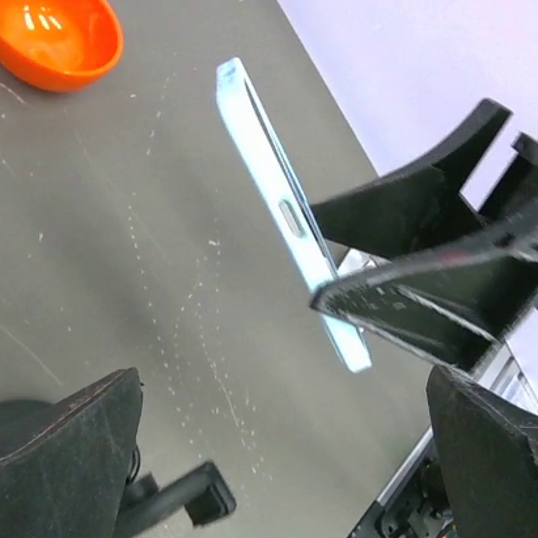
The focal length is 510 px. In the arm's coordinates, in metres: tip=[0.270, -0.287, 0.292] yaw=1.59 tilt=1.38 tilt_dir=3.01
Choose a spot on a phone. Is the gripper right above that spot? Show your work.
Phone: at (241, 111)
Spot straight below the gripper: (45, 485)
Offset right in the picture ≈ -0.020 m (measured in the arm's xy plane; from this camera angle, the point appears right of the landing spot)
Offset up in the picture ≈ 0.093 m
Picture right, in the arm's axes = (cos(yaw), sin(yaw)) = (cos(1.59), sin(1.59)) = (-0.019, 1.000)
Picture up, in the arm's axes = (-sin(yaw), cos(yaw)) = (-1.000, -0.019)
Move = offset right × picture right + offset up × picture up = -0.020 × (-0.019, 1.000) + 0.093 × (-1.000, -0.019) = (-0.093, -0.022) m
Target = tip + move = (0.270, -0.287) + (-0.093, -0.022) = (0.177, -0.309) m
Length of the move = √((-0.093)² + (-0.022)²) = 0.096 m
Lined up (within 0.02 m)? 0.096 ≥ 0.02, so no
